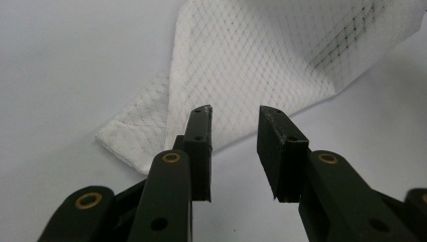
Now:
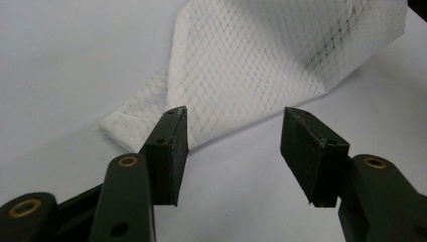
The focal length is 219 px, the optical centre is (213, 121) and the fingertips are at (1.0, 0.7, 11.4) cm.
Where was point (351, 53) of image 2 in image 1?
[366, 53]
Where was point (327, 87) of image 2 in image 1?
[338, 88]
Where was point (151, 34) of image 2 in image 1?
[151, 34]
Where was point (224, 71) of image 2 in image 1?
[229, 73]
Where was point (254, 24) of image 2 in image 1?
[261, 22]
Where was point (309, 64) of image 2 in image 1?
[319, 64]
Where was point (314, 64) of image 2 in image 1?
[325, 64]
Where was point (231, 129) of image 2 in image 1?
[237, 137]
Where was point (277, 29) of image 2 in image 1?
[286, 27]
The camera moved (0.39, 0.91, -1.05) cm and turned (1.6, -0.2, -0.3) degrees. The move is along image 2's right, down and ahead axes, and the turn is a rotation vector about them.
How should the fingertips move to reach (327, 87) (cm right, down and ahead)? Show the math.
Same point in image 1: (338, 88)
Lens distortion: small, but the shift is too small to rely on once the turn is undone
Depth ≈ 21.4 cm
Right of the camera = (x - centre x) × depth / focal length = (327 - 213) × 21.4 / 219 = 11.1 cm
Down from the camera = (y - centre y) × depth / focal length = (87 - 121) × 21.4 / 219 = -3.3 cm
Offset = (right, down, depth) - fingertips = (11.1, -3.3, 21.4) - (1.0, 0.7, 11.4) = (10.1, -4.0, 10.0) cm
If I closed now, would that point be between the fingertips? no
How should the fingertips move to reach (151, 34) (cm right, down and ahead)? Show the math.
Same point in image 1: (151, 34)
Lens distortion: small
Corrected for the turn = (151, 34) rotated by (-1.6, 0.2, 0.3) degrees = (153, 41)
Shift in y = 41 - 34 = 7 px, too small to triangulate
Depth ≈ 17.1 cm
Right of the camera = (x - centre x) × depth / focal length = (151 - 213) × 17.1 / 219 = -4.8 cm
Down from the camera = (y - centre y) × depth / focal length = (34 - 121) × 17.1 / 219 = -6.8 cm
Offset = (right, down, depth) - fingertips = (-4.8, -6.8, 17.1) - (1.0, 0.7, 11.4) = (-5.8, -7.5, 5.7) cm
If I closed now, would that point be between the fingertips? no
